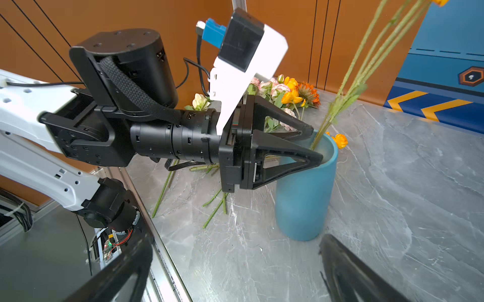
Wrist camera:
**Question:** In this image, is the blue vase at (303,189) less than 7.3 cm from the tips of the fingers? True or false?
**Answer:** false

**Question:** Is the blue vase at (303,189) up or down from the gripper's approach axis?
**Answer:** down

